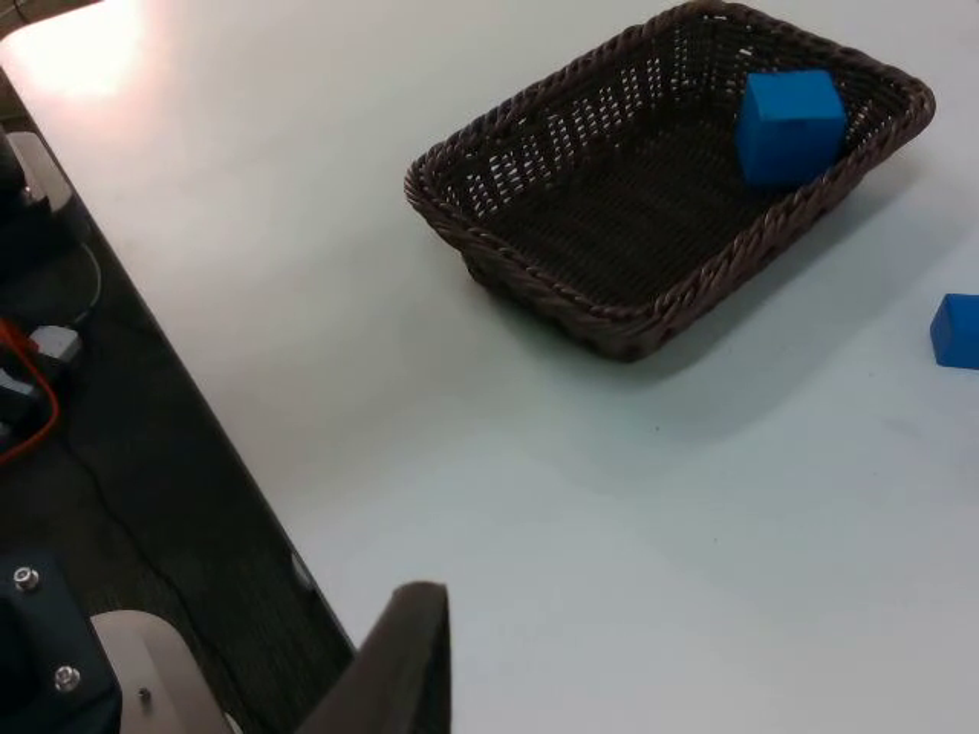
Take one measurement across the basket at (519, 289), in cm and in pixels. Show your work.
True size ≈ 27.4 cm
Edges: (492, 290), (818, 36)
Size in the image = sqrt((818 - 492)^2 + (290 - 36)^2) = 413 px
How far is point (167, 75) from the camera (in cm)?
76.2
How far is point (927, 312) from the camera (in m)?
0.54
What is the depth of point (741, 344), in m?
0.53
